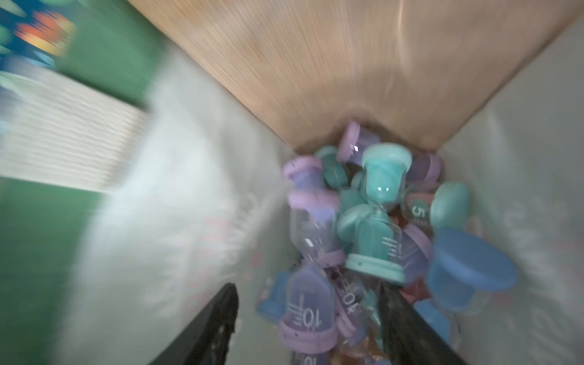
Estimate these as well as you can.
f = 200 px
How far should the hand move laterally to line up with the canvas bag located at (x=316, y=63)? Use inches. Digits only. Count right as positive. 0.2
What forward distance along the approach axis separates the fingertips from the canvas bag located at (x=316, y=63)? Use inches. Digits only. 2.7
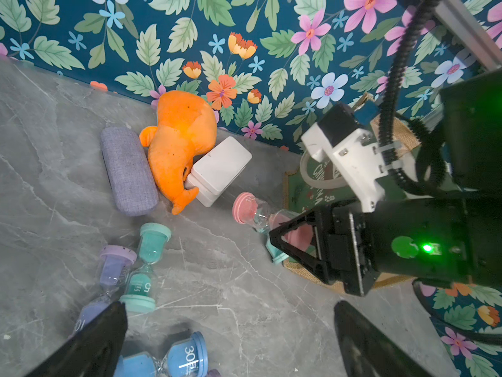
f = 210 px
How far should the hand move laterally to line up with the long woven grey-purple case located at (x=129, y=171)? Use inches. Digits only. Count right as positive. -6.2
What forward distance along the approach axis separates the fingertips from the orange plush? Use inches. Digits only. 11.5
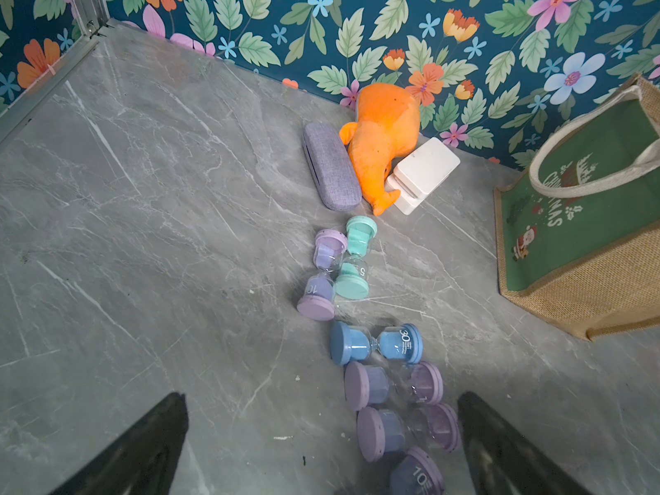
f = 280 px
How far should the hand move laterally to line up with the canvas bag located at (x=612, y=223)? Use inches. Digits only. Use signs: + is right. 13.5
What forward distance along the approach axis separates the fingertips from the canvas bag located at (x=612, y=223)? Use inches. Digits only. 9.6
